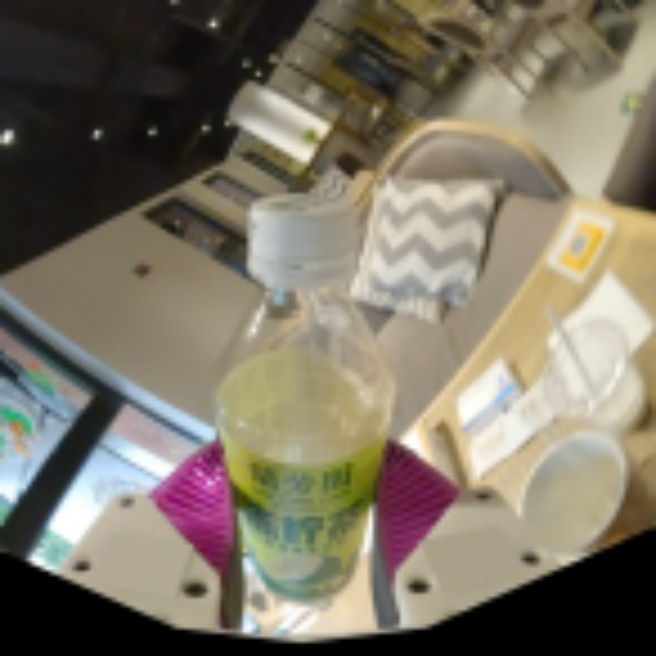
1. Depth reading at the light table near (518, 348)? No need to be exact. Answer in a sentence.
From the lens, the light table near (518, 348) is about 20 inches away.
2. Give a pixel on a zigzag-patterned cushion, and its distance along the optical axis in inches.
(429, 235), 45 inches
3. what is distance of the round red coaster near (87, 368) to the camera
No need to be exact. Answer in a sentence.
I can't see the round red coaster here.
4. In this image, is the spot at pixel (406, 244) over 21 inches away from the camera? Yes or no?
Yes.
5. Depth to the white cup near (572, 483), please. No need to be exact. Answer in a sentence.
Measured from the camera, the white cup near (572, 483) is 9 inches away.
